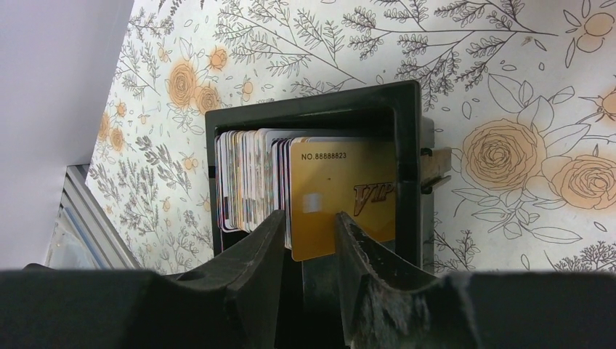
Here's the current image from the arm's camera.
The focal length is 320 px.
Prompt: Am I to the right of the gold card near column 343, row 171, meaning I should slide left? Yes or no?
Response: No.

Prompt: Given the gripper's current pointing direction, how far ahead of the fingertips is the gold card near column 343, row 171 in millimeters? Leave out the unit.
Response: 15

